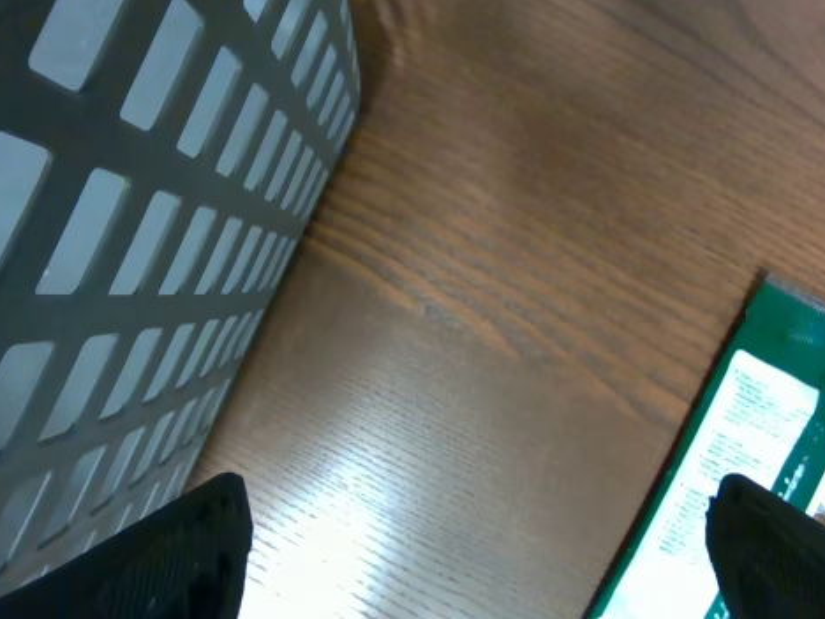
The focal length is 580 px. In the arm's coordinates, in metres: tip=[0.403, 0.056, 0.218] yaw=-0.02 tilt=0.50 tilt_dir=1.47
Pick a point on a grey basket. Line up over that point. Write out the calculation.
Grey basket: pixel (134, 108)
Going straight down, the gripper lands at: (460, 379)
Offset right in the picture ≈ -0.065 m
Offset up in the picture ≈ 0.071 m
Picture right, in the arm's axes = (cos(yaw), sin(yaw)) = (cos(-0.02), sin(-0.02)) = (1.000, -0.020)
Picture up, in the arm's axes = (-sin(yaw), cos(yaw)) = (0.020, 1.000)
Move = offset right × picture right + offset up × picture up = -0.065 × (1.000, -0.020) + 0.071 × (0.020, 1.000) = (-0.064, 0.072) m
Target = tip + move = (0.403, 0.056) + (-0.064, 0.072) = (0.339, 0.128) m
Length of the move = √((-0.064)² + 0.072²) = 0.096 m
Lined up already (within 0.02 m)? 0.096 ≥ 0.02, so no
